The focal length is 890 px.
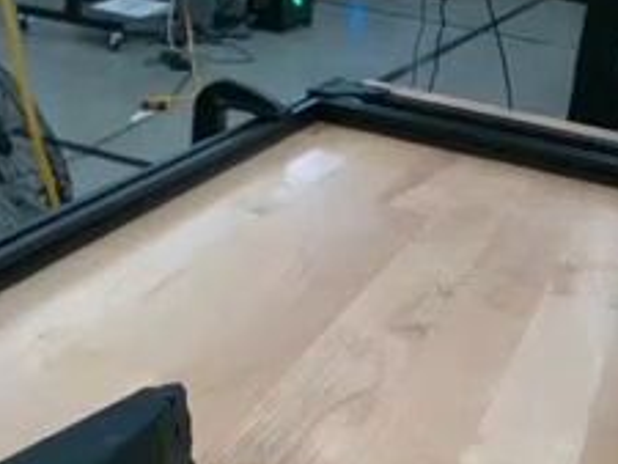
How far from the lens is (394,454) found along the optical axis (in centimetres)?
37.2

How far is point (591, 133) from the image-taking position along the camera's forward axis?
847mm

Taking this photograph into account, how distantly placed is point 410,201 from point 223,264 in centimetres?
17.8

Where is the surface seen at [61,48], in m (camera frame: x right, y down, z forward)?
(-1.062, -0.803, 4.056)

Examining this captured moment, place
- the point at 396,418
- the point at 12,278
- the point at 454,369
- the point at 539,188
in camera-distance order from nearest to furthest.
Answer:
the point at 396,418
the point at 454,369
the point at 12,278
the point at 539,188

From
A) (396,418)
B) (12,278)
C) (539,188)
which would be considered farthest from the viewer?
(539,188)

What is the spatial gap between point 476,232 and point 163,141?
102.43 inches

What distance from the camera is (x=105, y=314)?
1.522 ft

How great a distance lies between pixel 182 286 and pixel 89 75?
133.95 inches

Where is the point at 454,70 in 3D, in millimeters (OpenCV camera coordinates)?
(580, -637, 3469)

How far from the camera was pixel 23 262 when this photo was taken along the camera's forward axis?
50.0cm

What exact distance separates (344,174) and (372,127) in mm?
127

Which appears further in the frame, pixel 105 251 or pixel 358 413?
pixel 105 251

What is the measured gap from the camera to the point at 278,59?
3.80 meters

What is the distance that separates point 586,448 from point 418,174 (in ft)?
1.17

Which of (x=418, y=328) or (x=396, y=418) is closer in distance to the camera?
(x=396, y=418)

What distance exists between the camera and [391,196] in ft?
2.16

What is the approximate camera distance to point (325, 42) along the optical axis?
4134 mm

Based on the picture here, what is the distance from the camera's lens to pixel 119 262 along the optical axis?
519mm

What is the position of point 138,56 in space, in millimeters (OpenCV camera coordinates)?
(-738, -778, 4074)

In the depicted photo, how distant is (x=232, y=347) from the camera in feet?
1.45

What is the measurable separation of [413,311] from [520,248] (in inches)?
5.00
